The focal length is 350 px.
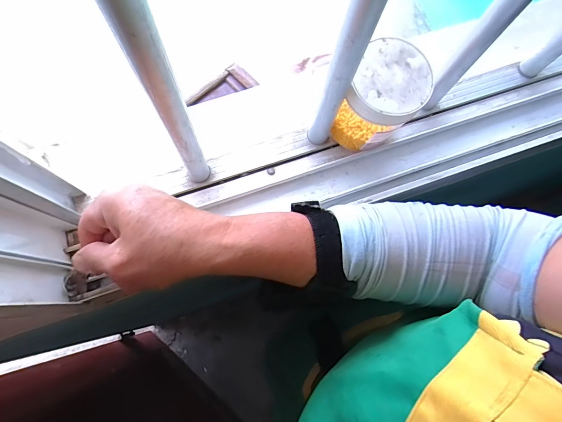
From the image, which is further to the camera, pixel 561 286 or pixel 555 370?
pixel 561 286

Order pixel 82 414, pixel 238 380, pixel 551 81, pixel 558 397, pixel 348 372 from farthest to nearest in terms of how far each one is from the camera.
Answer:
pixel 238 380 → pixel 82 414 → pixel 551 81 → pixel 348 372 → pixel 558 397

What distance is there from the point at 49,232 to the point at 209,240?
15.1 cm

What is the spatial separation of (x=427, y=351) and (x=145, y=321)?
1.253 meters

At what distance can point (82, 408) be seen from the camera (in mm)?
633

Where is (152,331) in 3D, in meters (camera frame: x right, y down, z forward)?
(-0.476, 0.443, 1.276)

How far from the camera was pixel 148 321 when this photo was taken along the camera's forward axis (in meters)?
1.277

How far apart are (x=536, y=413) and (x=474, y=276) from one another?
0.105m

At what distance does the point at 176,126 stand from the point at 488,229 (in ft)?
0.731

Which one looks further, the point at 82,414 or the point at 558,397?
the point at 82,414

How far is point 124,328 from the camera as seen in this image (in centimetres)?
123.8

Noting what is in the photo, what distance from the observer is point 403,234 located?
0.247 m

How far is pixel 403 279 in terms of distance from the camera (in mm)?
250

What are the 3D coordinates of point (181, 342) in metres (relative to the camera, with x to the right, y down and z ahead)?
(-0.371, 0.487, 1.289)

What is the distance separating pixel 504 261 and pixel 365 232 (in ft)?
0.307

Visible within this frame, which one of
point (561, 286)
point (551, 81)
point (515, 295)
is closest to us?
point (561, 286)

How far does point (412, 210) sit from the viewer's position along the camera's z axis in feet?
0.860

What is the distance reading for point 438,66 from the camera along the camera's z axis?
30.9 cm

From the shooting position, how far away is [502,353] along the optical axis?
7.21 inches

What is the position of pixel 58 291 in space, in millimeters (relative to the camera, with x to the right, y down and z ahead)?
(-170, 61, 260)

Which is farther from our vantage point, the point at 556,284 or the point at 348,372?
the point at 348,372

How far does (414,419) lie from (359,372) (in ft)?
0.178

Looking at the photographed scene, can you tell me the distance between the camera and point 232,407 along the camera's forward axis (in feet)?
4.088
